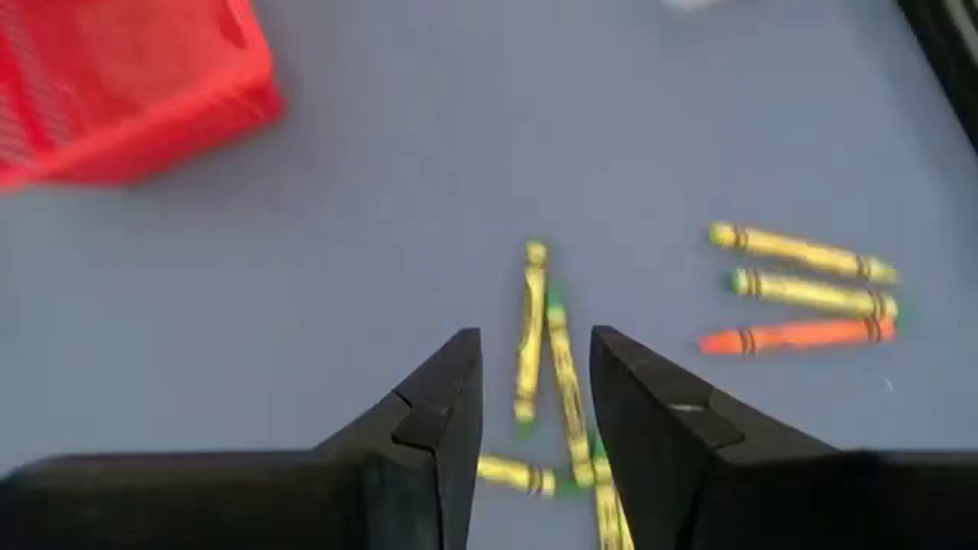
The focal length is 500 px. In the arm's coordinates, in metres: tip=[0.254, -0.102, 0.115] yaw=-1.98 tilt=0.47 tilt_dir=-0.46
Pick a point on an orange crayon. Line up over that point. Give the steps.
Orange crayon: at (795, 336)
Spot straight below the gripper: (504, 338)
Offset right in the picture: about 0.138 m
Offset up in the picture: about 0.000 m
Picture right, in the arm's axes = (cos(yaw), sin(yaw)) = (cos(-1.98), sin(-1.98)) = (-0.398, -0.917)
Picture up, in the arm's axes = (-sin(yaw), cos(yaw)) = (0.917, -0.398)
Move = offset right * picture right + offset up * picture up = 0.138 * (-0.398, -0.917) + 0.000 * (0.917, -0.398) = (-0.055, -0.127) m
New position = tip + move = (0.254, -0.102) + (-0.055, -0.127) = (0.199, -0.229) m
Distance to move = sqrt((-0.055)^2 + (-0.127)^2) = 0.138 m
Lined up already (within 0.02 m)? 0.138 >= 0.02, so no
